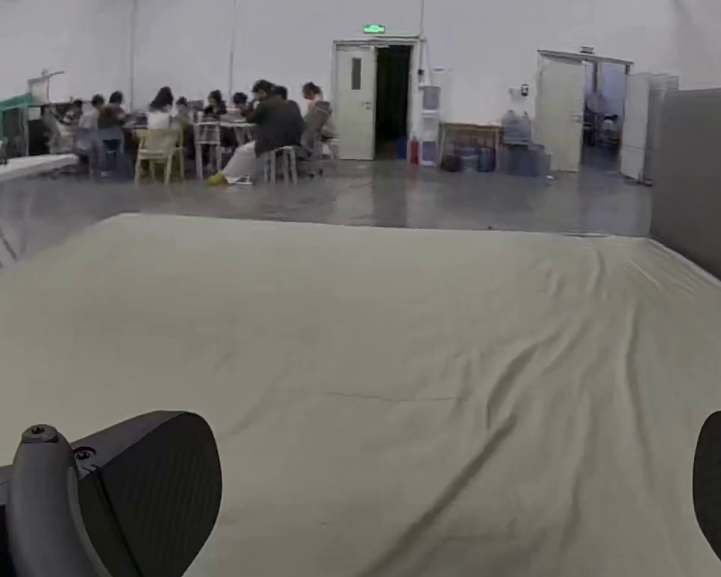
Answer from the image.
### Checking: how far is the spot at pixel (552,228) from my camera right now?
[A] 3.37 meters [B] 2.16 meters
A

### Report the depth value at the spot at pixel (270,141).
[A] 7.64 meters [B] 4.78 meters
B

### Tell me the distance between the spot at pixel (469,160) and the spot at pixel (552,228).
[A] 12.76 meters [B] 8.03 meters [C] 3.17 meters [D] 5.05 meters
C

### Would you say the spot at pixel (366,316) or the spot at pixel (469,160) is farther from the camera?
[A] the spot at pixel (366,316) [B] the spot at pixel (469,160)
B

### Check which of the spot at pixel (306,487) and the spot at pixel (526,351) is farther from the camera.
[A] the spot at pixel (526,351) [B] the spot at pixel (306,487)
A

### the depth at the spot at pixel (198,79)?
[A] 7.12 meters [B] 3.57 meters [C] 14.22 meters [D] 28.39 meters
A

